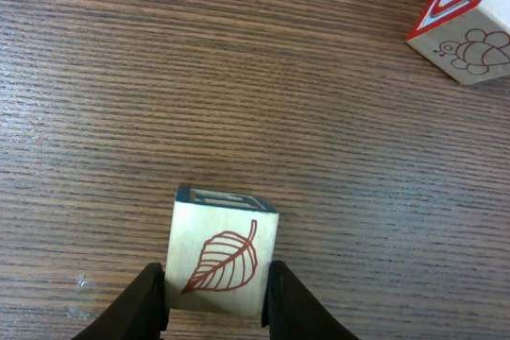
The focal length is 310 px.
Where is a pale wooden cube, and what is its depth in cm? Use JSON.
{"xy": [223, 230], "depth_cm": 8.6}
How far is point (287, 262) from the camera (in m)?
0.12
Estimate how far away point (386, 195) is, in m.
0.12
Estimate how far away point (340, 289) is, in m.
0.12
